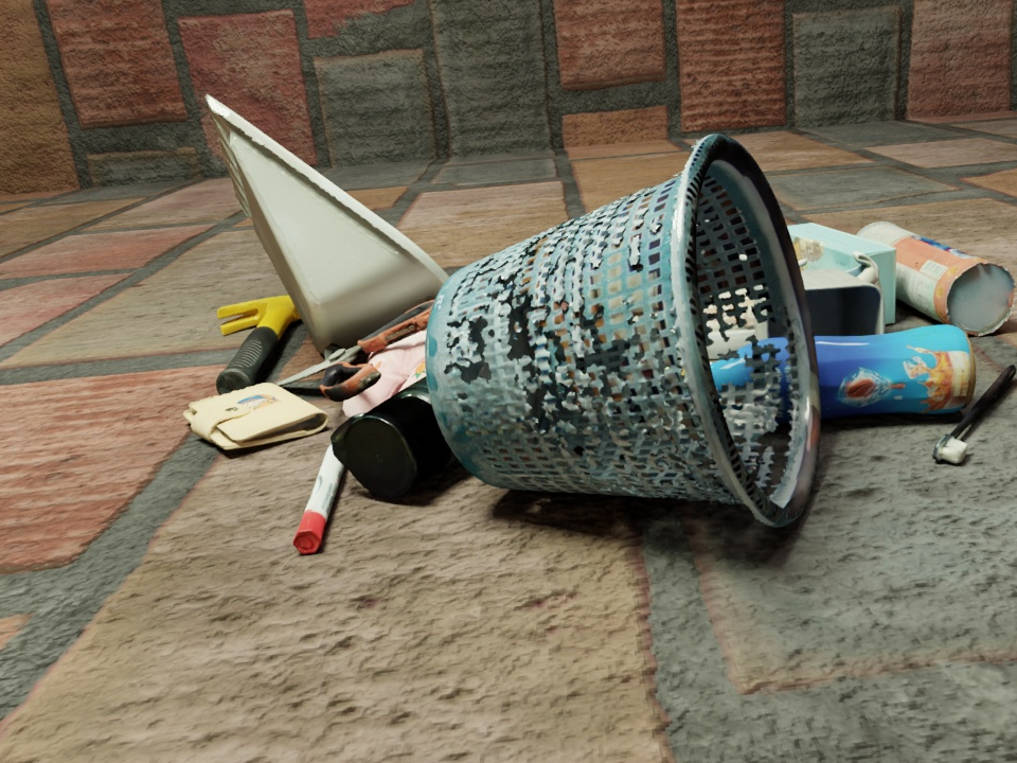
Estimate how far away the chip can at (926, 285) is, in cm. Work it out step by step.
Edge pixels: (856, 233), (1013, 299)
Physical size parallel to the image plane ≈ 16.8 cm
Size in pixels = √((1013 - 856)² + (299 - 233)²) = 170 px
Focal length ≈ 970 px
Distance from the camera = focal length × physical size / size in pixels = 970 × 16.8 / 170 = 95.9 cm
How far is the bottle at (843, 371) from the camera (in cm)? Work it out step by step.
Edge pixels: (714, 377), (975, 369)
Physical size parallel to the image plane ≈ 19.0 cm
Size in pixels = √((975 - 714)² + (377 - 369)²) = 261 px
Distance from the camera = focal length × physical size / size in pixels = 970 × 19.0 / 261 = 70.6 cm
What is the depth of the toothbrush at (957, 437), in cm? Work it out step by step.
Edge pixels: (1010, 365), (947, 464)
Physical size parallel to the image plane ≈ 8.4 cm
Size in pixels = √((1010 - 947)² + (464 - 365)²) = 117 px
Distance from the camera = focal length × physical size / size in pixels = 970 × 8.4 / 117 = 69.6 cm
